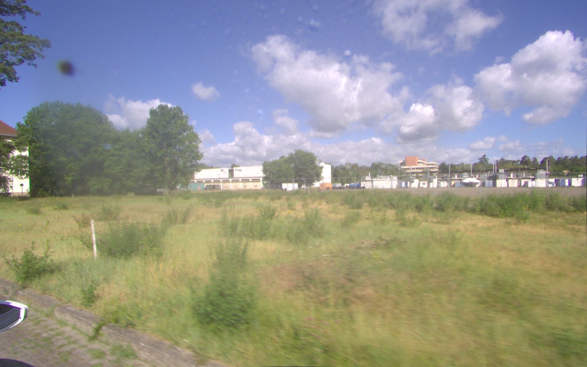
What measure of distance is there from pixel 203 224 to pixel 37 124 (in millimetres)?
61719

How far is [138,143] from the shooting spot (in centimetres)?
3972

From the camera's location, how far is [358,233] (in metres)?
8.13

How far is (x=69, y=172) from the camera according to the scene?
42.3 metres

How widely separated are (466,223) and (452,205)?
101 inches

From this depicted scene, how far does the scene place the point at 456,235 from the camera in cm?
736

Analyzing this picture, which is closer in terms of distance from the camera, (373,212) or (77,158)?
(373,212)

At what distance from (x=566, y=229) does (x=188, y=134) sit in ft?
120

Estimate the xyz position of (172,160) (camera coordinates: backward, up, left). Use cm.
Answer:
(-4117, 380, 1670)

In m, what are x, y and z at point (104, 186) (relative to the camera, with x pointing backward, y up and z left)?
(-48.00, 0.46, 30.29)

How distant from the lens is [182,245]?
730 centimetres

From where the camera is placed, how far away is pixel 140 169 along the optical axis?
36.8m

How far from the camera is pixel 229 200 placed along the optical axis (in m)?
26.8

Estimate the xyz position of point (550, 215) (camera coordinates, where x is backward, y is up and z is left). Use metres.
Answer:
(-10.76, -0.90, -9.19)

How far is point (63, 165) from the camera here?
136 ft

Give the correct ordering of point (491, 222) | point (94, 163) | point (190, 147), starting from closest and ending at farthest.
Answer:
point (491, 222), point (190, 147), point (94, 163)

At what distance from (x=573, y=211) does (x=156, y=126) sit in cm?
3745

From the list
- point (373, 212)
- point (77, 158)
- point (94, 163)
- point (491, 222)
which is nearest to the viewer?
point (491, 222)

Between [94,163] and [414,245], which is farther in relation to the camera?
[94,163]

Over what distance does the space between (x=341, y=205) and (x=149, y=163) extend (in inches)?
1059

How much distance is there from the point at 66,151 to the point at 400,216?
4979 centimetres

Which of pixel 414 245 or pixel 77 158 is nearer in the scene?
pixel 414 245

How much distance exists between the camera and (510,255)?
6.12 m
